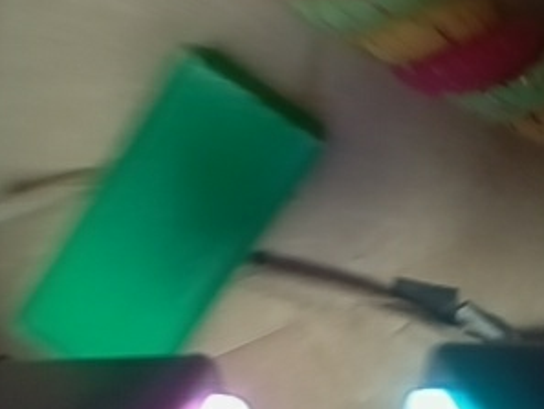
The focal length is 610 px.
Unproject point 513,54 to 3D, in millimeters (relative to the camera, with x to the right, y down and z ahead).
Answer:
(40, -25, 97)

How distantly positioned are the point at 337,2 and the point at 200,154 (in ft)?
0.115

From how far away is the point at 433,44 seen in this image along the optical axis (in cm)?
9.8

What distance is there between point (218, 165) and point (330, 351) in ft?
0.163

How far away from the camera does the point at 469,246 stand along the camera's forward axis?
119 mm

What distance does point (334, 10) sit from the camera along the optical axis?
0.100 m

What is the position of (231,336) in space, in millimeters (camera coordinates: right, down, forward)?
(-9, 29, 132)

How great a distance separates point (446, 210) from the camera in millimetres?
117

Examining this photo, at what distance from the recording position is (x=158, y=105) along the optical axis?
4.11 inches

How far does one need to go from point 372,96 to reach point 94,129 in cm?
5.3

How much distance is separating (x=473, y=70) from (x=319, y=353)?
0.067 meters

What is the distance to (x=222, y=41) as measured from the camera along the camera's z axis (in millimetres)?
109

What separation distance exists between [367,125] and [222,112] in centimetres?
2.8

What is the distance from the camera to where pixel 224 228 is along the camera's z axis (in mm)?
111

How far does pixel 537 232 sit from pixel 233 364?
70 millimetres

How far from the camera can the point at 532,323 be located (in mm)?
123

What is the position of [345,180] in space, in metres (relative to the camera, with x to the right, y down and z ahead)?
(0.014, -0.005, 0.117)

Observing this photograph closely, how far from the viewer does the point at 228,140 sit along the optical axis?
10.5 centimetres
